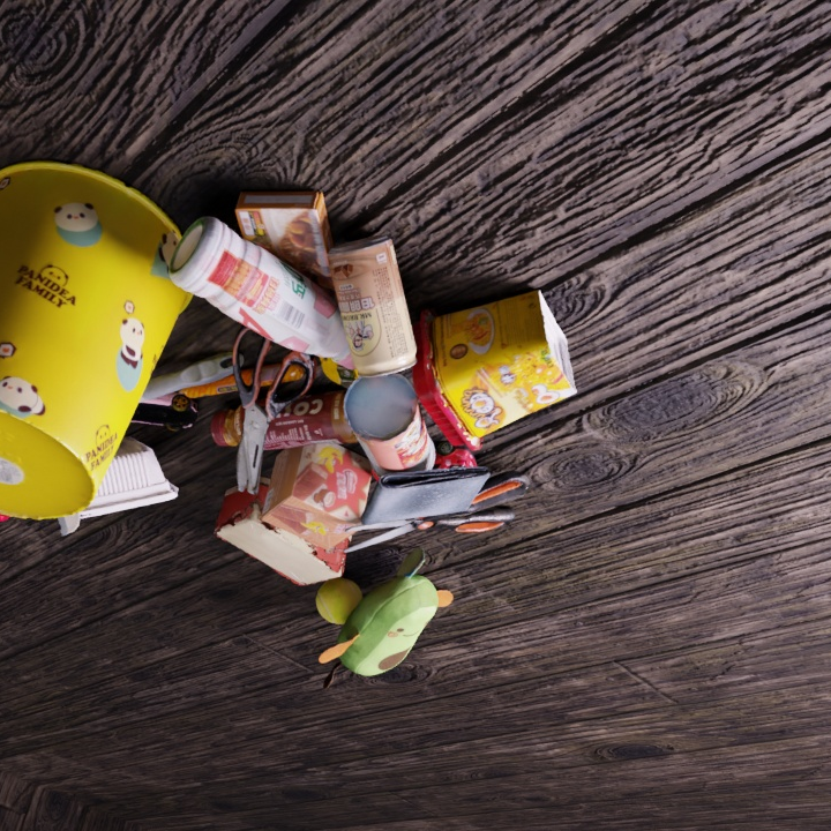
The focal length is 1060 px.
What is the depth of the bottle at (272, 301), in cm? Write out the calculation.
Opposite edges: (171, 257), (353, 367)
Actual size ~ 19.1 cm
Apparent size = sqrt((353 - 171)**2 + (367 - 257)**2) = 213 px
Distance = focal length * actual size / apparent size = 1060 * 19.1 / 213 = 95.1 cm
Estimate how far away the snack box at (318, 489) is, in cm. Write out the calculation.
Opposite edges: (338, 443), (305, 541)
Actual size ~ 11.9 cm
Apparent size = sqrt((338 - 305)**2 + (541 - 443)**2) = 103 px
Distance = focal length * actual size / apparent size = 1060 * 11.9 / 103 = 122.5 cm
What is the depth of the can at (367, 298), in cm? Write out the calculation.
Opposite edges: (358, 241), (388, 374)
Actual size ~ 12.1 cm
Apparent size = sqrt((388 - 358)**2 + (374 - 241)**2) = 136 px
Distance = focal length * actual size / apparent size = 1060 * 12.1 / 136 = 94.3 cm
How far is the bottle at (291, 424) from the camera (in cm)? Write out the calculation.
Opposite edges: (210, 429), (345, 417)
Actual size ~ 14.8 cm
Apparent size = sqrt((345 - 210)**2 + (429 - 417)**2) = 136 px
Distance = focal length * actual size / apparent size = 1060 * 14.8 / 136 = 115.4 cm
